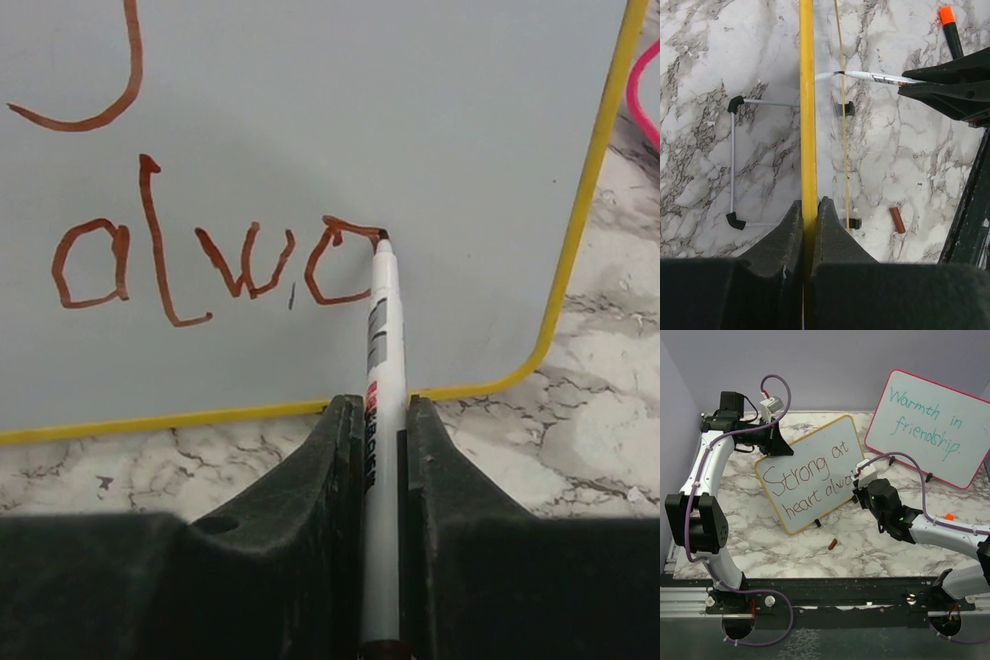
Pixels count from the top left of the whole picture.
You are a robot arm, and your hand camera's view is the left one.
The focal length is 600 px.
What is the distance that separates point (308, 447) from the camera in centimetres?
10.7

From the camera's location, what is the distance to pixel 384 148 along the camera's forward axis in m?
0.180

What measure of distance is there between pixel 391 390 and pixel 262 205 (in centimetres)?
7.7

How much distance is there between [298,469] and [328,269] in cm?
11.7

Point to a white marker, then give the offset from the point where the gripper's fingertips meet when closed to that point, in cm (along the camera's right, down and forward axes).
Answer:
(383, 318), offset (0.0, -2.3, 1.5)

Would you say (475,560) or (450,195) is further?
(450,195)

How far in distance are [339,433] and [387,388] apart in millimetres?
33

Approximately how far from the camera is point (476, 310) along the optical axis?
0.734ft

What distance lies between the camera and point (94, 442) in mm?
258

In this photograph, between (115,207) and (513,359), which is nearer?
(115,207)

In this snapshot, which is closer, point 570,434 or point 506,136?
point 506,136

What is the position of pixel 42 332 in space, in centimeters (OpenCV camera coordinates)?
(-9.1, 0.1, 20.4)

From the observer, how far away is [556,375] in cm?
28.1

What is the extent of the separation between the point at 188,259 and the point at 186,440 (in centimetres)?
9.5

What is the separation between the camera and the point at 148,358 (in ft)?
0.712

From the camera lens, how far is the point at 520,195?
0.640 ft

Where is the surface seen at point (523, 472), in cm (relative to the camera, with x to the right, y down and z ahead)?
(8.9, 6.6, 26.5)

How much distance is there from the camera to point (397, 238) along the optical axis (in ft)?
0.658
